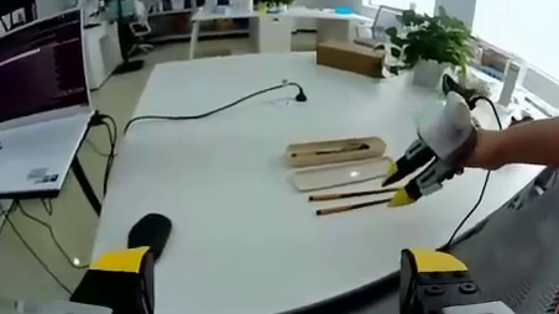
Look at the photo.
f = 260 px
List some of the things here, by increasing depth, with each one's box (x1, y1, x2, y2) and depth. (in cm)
black computer mouse: [127, 213, 172, 262]; 35.7 cm
green potted plant: [386, 6, 474, 88]; 97.2 cm
cardboard box: [317, 41, 383, 78]; 110.3 cm
silver laptop: [355, 6, 403, 47]; 287.5 cm

